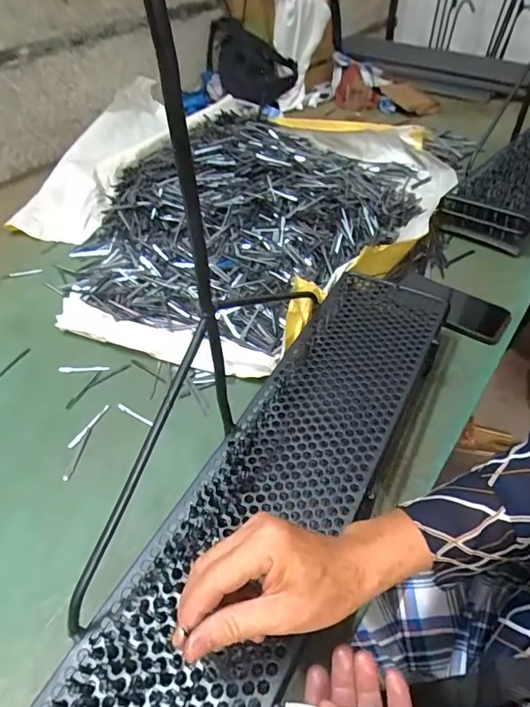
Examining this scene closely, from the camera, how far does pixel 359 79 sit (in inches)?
52.24

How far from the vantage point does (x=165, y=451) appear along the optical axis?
52.0cm

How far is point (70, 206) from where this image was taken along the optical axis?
0.89 metres

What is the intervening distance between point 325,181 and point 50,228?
0.53 m

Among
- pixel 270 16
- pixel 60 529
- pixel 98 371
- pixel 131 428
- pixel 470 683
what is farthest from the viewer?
pixel 270 16

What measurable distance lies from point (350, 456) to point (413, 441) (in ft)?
0.42

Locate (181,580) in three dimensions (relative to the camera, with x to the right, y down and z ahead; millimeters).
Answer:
(-66, 178, 354)

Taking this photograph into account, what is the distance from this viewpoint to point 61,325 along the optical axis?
666 mm

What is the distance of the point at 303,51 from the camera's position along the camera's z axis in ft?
4.18

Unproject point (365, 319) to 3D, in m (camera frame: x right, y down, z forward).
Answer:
(0.126, -0.043, 0.566)

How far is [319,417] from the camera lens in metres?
0.46

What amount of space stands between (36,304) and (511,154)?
2.908ft

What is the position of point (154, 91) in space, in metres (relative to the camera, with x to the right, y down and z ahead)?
(-0.313, -0.746, 1.287)

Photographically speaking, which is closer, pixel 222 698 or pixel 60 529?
pixel 222 698

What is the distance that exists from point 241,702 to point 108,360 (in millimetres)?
445

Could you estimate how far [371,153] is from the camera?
3.388 ft

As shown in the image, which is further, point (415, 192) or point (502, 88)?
point (502, 88)

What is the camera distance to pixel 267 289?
65.5 centimetres

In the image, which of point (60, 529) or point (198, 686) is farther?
point (60, 529)

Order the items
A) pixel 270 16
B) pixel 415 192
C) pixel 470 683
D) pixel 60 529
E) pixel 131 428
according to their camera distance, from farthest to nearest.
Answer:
pixel 270 16
pixel 415 192
pixel 131 428
pixel 60 529
pixel 470 683

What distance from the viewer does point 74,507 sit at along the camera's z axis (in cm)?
47.4

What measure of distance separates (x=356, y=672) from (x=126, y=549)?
9.46 inches

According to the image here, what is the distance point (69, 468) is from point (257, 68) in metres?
1.26
